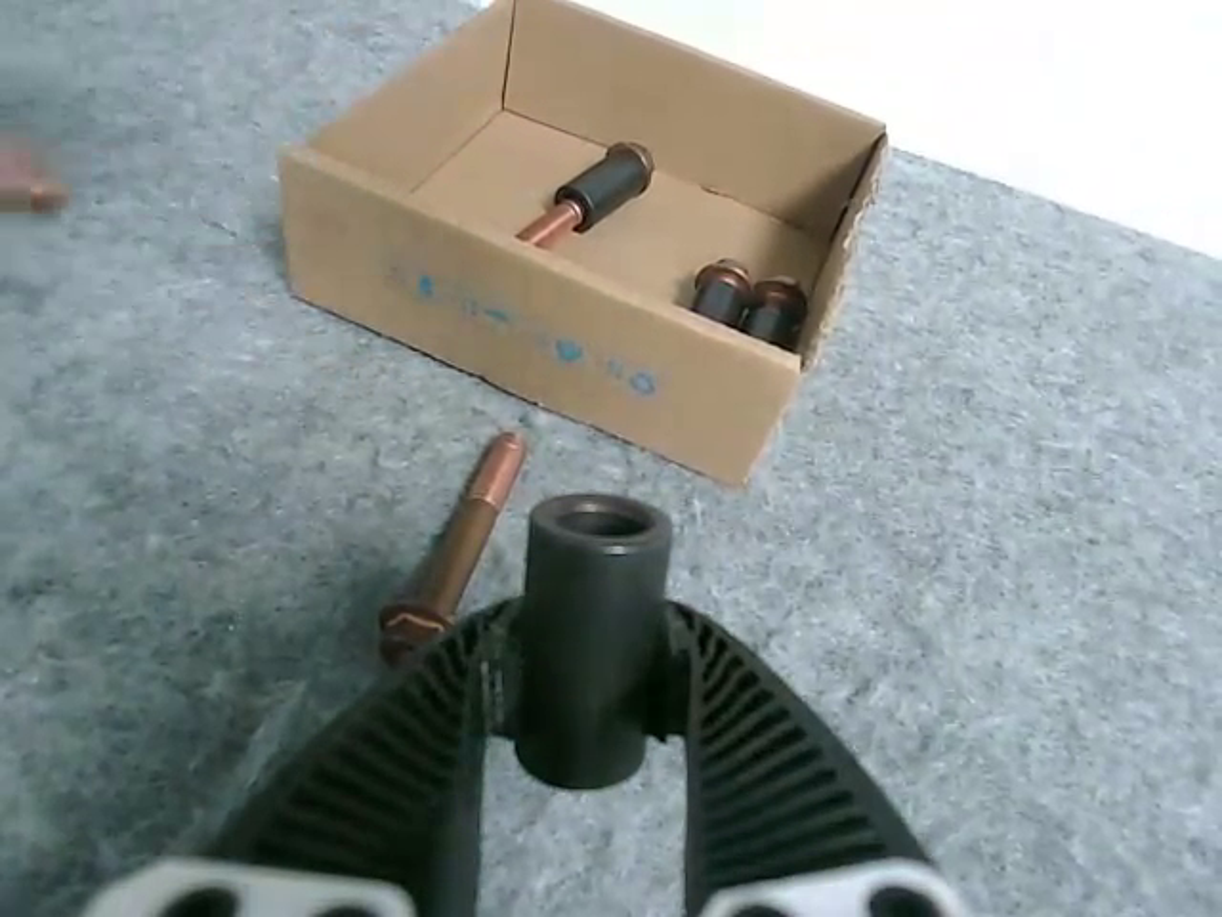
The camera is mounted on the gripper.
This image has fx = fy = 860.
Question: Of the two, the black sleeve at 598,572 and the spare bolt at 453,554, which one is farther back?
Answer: spare bolt

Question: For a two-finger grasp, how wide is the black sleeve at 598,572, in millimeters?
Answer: 20

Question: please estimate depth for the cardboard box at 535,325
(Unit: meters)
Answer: 0.237

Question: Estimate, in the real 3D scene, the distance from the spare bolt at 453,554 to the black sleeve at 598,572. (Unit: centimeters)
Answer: 10.5

